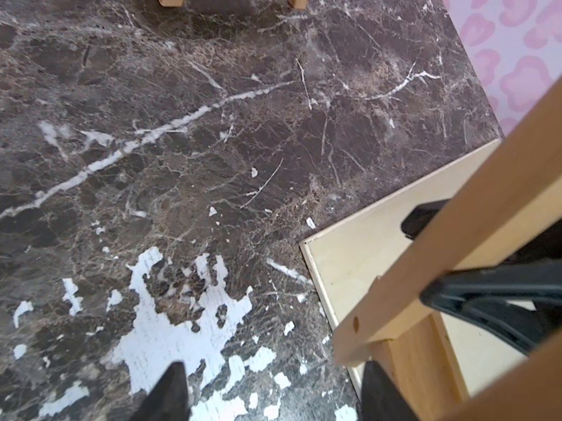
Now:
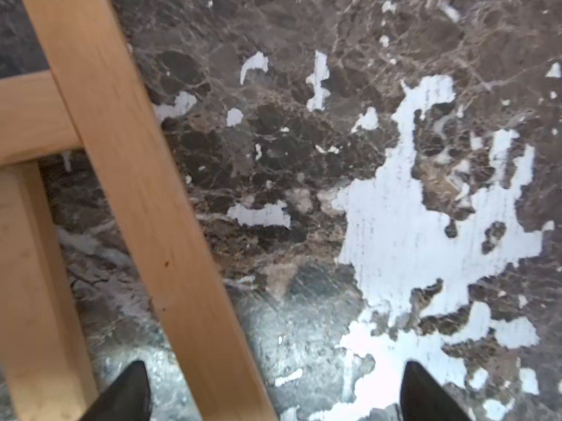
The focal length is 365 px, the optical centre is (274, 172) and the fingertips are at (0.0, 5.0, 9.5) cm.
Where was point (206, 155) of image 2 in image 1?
[8, 387]
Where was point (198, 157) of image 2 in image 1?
[1, 392]
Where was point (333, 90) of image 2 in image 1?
[84, 295]
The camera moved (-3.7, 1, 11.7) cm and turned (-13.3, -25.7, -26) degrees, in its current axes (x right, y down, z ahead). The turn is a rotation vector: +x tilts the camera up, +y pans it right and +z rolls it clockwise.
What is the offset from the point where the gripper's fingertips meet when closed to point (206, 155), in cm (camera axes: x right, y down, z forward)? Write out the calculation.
In image 1: (8, 387)
Lens distortion: small, but non-square pixels can throw off triangulation
Depth by eye ≈ 12.9 cm
Right of the camera = (x − centre x) × depth / focal length = (206 − 274) × 12.9 / 365 = -2.4 cm
Down from the camera = (y − centre y) × depth / focal length = (155 − 172) × 12.9 / 365 = -0.6 cm
Offset = (right, down, depth) − fingertips = (-2.4, -0.6, 12.9) − (0.0, 5.0, 9.5) = (-2.4, -5.6, 3.4) cm
Between the fingers? no
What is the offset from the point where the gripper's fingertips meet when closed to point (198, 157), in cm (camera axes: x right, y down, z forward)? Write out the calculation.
In image 1: (1, 392)
Lens distortion: small, but non-square pixels can throw off triangulation
Depth by eye ≈ 12.9 cm
Right of the camera = (x − centre x) × depth / focal length = (198 − 274) × 12.9 / 365 = -2.7 cm
Down from the camera = (y − centre y) × depth / focal length = (157 − 172) × 12.9 / 365 = -0.5 cm
Offset = (right, down, depth) − fingertips = (-2.7, -0.5, 12.9) − (0.0, 5.0, 9.5) = (-2.7, -5.5, 3.4) cm
Between the fingers? no
